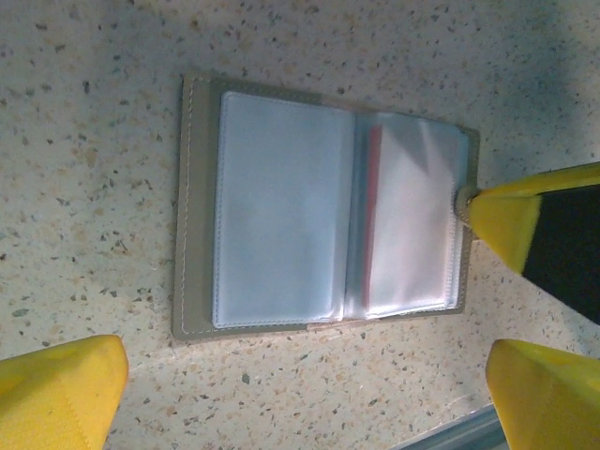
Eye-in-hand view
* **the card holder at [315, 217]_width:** 10cm
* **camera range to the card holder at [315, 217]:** 16cm
